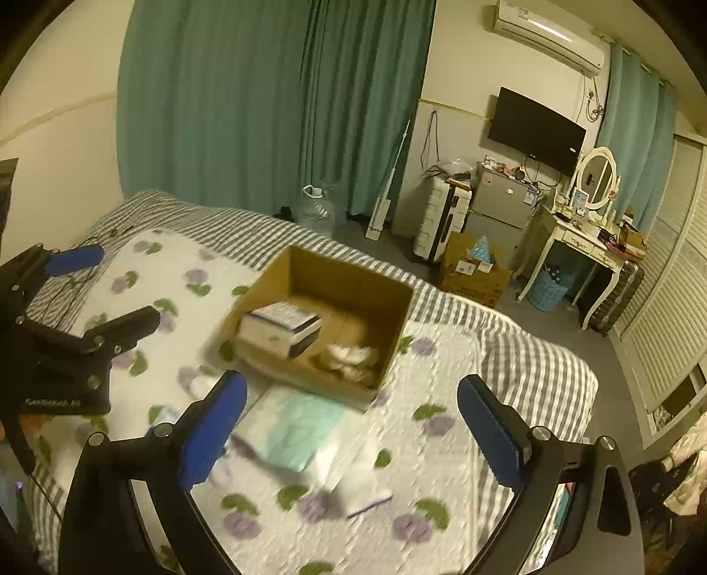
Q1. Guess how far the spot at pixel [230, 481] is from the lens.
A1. 10.7 in from the camera.

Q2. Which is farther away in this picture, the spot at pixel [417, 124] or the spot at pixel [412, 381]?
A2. The more distant is the spot at pixel [417, 124].

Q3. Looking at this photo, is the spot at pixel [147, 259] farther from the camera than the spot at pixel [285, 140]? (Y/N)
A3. N

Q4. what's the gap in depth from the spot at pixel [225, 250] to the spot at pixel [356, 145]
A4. Looks like 56.7 in.

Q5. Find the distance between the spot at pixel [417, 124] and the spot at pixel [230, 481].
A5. About 86.9 in, straight-line.

